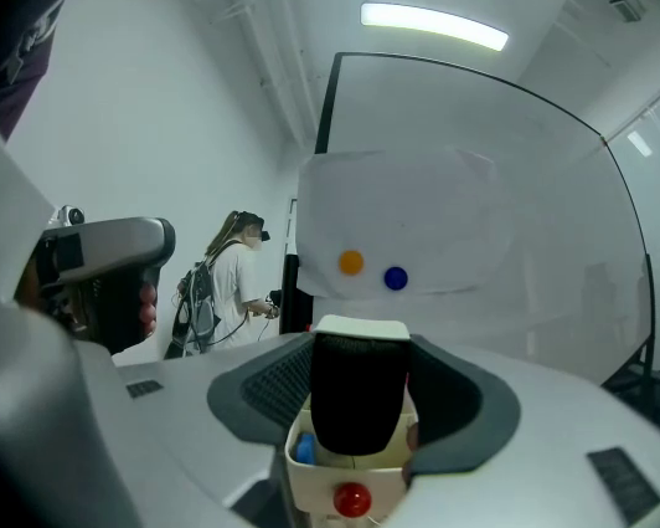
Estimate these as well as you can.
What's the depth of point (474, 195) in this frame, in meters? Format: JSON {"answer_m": 0.206}
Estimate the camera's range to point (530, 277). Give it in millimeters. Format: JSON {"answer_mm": 189}
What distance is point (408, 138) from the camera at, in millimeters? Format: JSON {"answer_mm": 253}
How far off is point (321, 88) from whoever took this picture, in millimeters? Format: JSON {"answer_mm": 1962}
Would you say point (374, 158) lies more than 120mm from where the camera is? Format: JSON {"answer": true}
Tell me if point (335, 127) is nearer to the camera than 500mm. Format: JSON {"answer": true}
